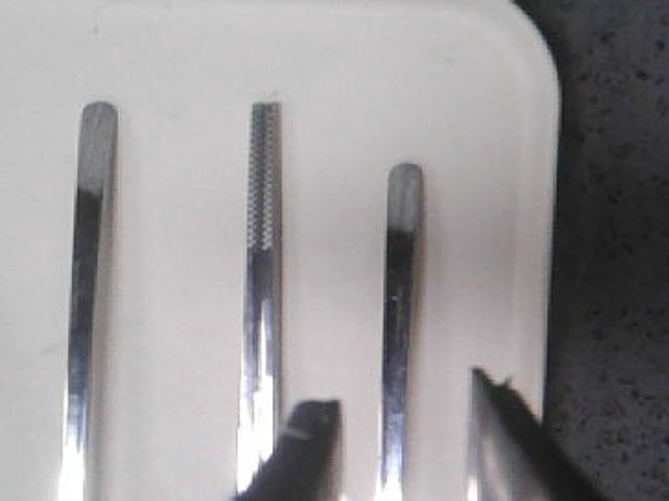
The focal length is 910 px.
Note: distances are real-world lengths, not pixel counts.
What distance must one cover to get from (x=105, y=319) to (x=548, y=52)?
0.472 ft

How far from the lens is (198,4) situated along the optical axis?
0.255 metres

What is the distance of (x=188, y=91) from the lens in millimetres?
258

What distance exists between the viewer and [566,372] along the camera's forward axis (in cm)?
24.8

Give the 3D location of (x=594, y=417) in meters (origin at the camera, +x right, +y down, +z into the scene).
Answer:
(0.071, 0.046, 0.247)

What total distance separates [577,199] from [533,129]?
23 millimetres

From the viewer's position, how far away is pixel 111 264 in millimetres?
264

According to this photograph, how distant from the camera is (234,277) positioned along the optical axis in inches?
10.19

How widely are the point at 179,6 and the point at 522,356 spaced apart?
0.445 feet

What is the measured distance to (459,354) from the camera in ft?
0.822

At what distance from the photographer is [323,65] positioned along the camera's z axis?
0.252 meters

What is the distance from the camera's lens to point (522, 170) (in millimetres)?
245

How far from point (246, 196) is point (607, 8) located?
0.113 metres

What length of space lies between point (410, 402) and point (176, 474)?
7.0 cm

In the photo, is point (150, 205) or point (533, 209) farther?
point (150, 205)

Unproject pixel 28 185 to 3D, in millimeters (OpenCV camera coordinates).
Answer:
(-87, -19, 266)

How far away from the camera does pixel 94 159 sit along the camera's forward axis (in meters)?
0.261

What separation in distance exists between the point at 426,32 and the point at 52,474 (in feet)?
0.537

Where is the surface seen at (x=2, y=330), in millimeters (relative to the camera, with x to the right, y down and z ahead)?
(-95, 23, 269)

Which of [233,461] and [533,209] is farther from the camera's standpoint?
[233,461]
